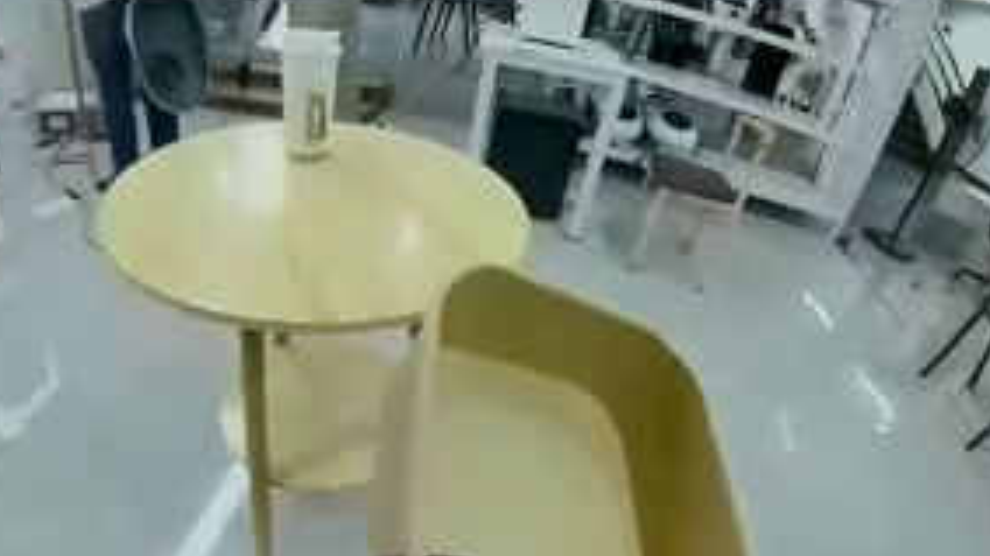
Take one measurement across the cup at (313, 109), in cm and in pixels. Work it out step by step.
Physical span ≈ 19.0 cm
Edges: (313, 29), (313, 155)
Apparent span = 155 - 29 = 126 px
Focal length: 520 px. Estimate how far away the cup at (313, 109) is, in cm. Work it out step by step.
Depth = focal length × physical span / apparent span = 520 × 19.0 / 126 = 78.4 cm
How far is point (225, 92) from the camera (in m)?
3.212
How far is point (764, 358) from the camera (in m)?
1.785
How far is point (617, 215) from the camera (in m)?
2.598
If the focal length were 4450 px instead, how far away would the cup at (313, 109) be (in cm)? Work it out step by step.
Depth = focal length × physical span / apparent span = 4450 × 19.0 / 126 = 671.0 cm
